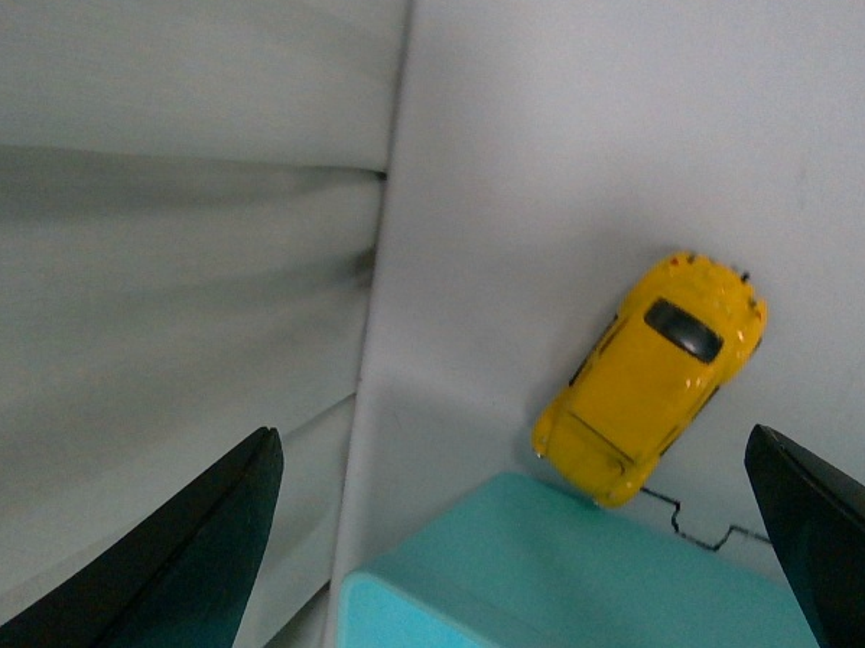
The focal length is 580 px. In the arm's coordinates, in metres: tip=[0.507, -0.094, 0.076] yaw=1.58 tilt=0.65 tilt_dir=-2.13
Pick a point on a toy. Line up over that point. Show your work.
Toy: pixel (653, 375)
Going straight down, the gripper lands at: (650, 325)
Offset right in the image ≈ 0.004 m
Offset up in the image ≈ -0.016 m
Image right, in the arm's axes = (cos(yaw), sin(yaw)) = (cos(1.58), sin(1.58)) = (-0.009, 1.000)
Image up, in the arm's axes = (-sin(yaw), cos(yaw)) = (-1.000, -0.009)
Move = offset right × image right + offset up × image up = 0.004 × (-0.009, 1.000) + (-0.016) × (-1.000, -0.009) = (0.016, 0.004) m
Goal = tip + move = (0.507, -0.094) + (0.016, 0.004) = (0.523, -0.090) m
Length of the move = √(0.016² + 0.004²) = 0.016 m
Lined up to begin with (within 0.02 m)? 0.016 < 0.02, so yes
